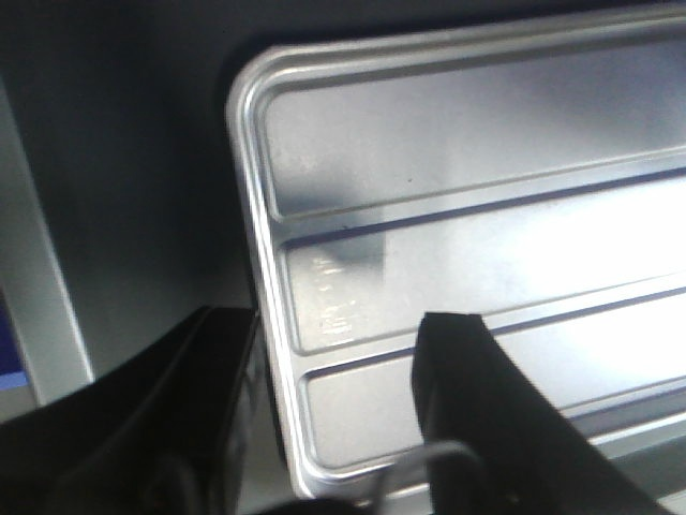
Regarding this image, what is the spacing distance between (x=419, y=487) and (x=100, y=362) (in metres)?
0.112

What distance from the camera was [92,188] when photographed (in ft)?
0.447

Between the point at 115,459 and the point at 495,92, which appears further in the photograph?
the point at 495,92

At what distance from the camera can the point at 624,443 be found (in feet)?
0.608

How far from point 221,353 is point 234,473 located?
0.81 inches

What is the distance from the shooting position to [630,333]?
179 mm

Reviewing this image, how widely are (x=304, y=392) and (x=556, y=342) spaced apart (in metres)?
0.084

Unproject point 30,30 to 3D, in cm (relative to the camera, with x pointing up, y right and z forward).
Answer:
(4.6, -6.8, 12.1)

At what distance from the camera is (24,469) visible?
0.059m

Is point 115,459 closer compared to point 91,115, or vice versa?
point 115,459

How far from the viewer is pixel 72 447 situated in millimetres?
64

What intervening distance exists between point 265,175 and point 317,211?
18mm

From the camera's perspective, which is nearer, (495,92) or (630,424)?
(495,92)

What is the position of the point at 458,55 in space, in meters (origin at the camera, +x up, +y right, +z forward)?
(0.049, 0.035, 0.145)

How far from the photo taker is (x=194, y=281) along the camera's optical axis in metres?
0.147

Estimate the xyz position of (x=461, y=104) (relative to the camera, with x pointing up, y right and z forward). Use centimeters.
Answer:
(3.6, 3.7, 14.8)

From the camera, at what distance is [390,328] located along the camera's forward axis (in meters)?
0.161

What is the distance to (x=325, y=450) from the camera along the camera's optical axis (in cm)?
16.7

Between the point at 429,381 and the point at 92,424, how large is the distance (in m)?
0.057

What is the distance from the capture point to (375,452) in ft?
0.561

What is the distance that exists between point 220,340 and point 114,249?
0.183 feet

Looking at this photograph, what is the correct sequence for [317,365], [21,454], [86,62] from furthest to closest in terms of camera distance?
[317,365], [86,62], [21,454]

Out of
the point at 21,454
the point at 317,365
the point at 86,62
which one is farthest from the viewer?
the point at 317,365
